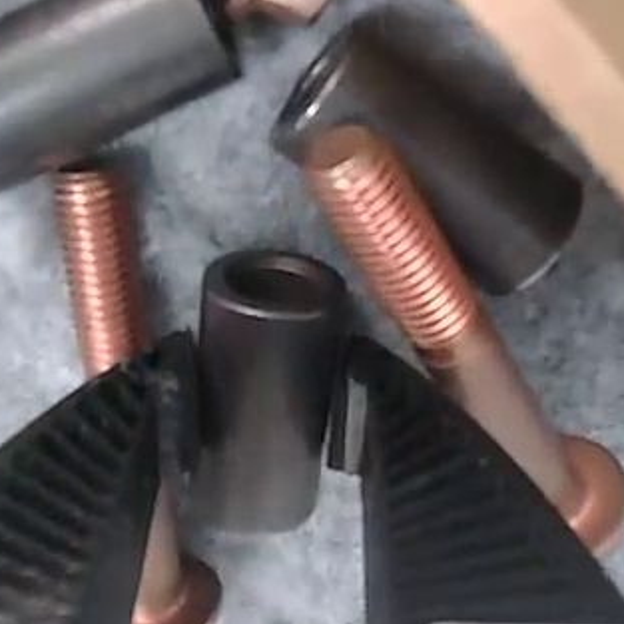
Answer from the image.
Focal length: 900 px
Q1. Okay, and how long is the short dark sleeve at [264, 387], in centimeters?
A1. 3.6 cm.

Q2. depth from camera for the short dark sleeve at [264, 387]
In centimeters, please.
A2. 10.7 cm.

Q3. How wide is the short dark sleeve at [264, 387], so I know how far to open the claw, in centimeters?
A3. 1.6 cm.

